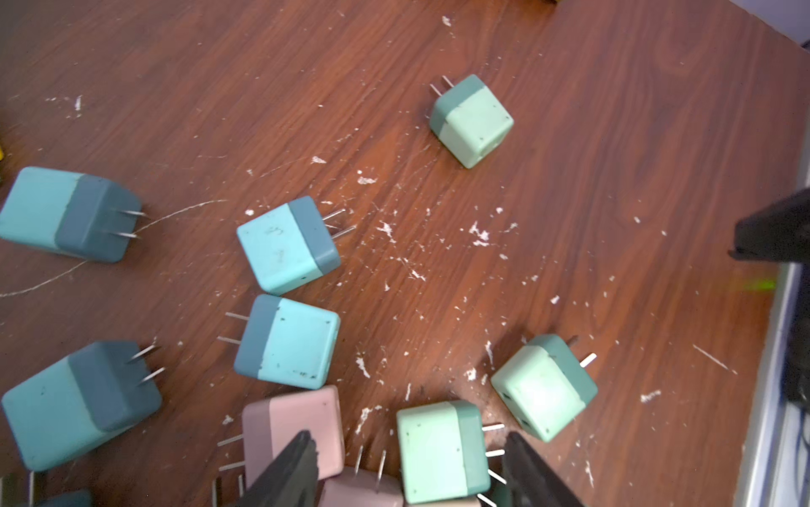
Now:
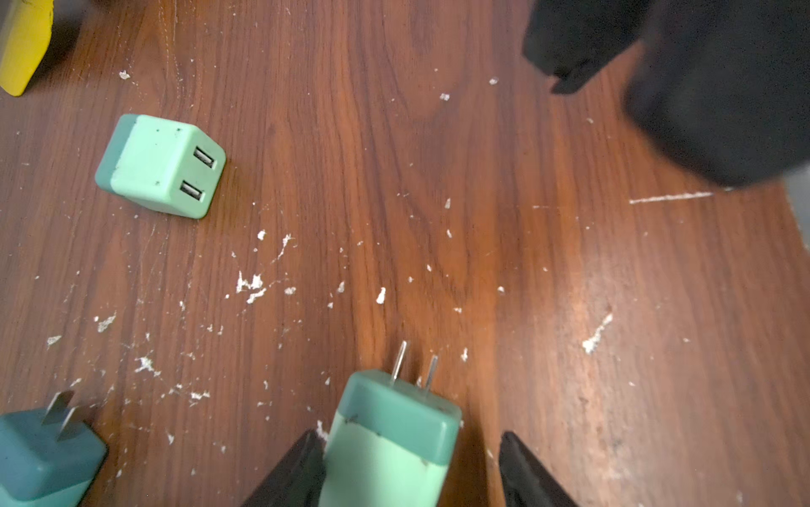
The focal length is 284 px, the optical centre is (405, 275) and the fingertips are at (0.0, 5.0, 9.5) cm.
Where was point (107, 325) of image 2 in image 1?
[366, 182]
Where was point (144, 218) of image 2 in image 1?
[423, 133]
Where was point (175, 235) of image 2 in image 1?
[441, 163]
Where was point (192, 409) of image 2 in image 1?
[409, 279]
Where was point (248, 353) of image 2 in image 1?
[461, 273]
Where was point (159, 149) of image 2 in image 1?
[491, 118]
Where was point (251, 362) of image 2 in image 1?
[461, 280]
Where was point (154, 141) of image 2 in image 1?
[490, 110]
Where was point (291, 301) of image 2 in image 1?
[501, 263]
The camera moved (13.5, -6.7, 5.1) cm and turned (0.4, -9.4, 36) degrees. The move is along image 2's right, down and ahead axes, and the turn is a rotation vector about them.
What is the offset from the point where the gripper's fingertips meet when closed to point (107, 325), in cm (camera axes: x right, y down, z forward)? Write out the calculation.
Match in image 1: (366, 182)
Lens distortion: small
Corrected for the turn = (366, 182) rotated by (-0.4, 9.4, -36) degrees = (365, 212)
Shift in x = 365 − 107 = 258 px
Pixels from centre = 365 − 405 = -40 px
Depth = (focal length × move right − pixels from centre × move ahead) ÷ shift = (284 × 13.5 − (-40) × 5.1) ÷ 258 = (3834 − (-204)) ÷ 258 = 4038 ÷ 258 = 15.7 cm
Right of the camera ≈ -16.6 cm
Down from the camera ≈ 2.5 cm
From the fingertips = (right, down, depth) − fingertips = (-16.6, 2.5, 15.7) − (0.0, 5.0, 9.5) = (-16.6, -2.5, 6.2) cm
Between the fingers? no
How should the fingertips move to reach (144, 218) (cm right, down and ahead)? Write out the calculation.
Match in image 1: (423, 133)
Lens distortion: small
Corrected for the turn = (423, 133) rotated by (-0.4, 9.4, -36) degrees = (380, 138)
Shift in x = 380 − 144 = 236 px
Pixels from centre = 380 − 405 = -25 px
Depth = (focal length × move right − pixels from centre × move ahead) ÷ shift = (284 × 13.5 − (-25) × 5.1) ÷ 236 = (3834 − (-127.5)) ÷ 236 = 3961.5 ÷ 236 = 16.8 cm
Right of the camera ≈ -15.5 cm
Down from the camera ≈ -3.2 cm
From the fingertips = (right, down, depth) − fingertips = (-15.5, -3.2, 16.8) − (0.0, 5.0, 9.5) = (-15.5, -8.2, 7.3) cm
Between the fingers? no
